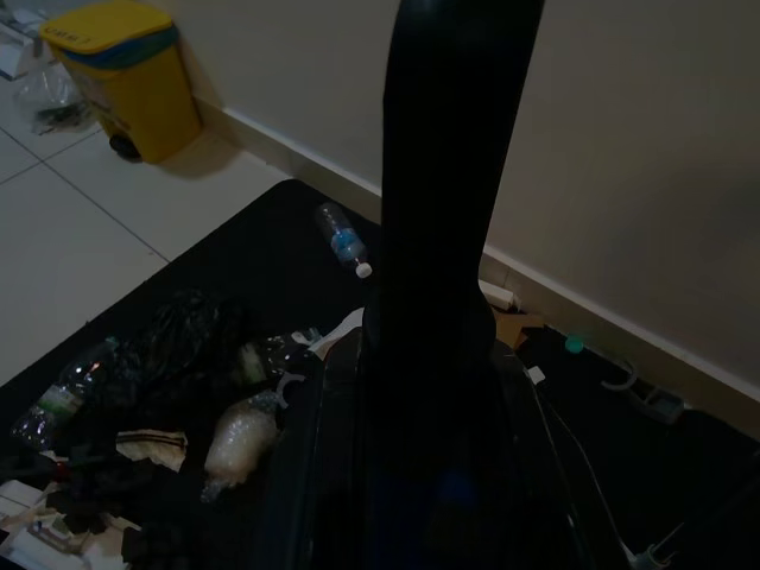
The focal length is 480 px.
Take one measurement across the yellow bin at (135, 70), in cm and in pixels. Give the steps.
True size ≈ 23.7 cm
Edges: (89, 101), (176, 45)
Size in pixels = √((176 − 89)² + (101 − 45)²) = 103 px
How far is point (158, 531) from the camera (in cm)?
62.1
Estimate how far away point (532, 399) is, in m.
0.074
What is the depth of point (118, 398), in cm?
66.7
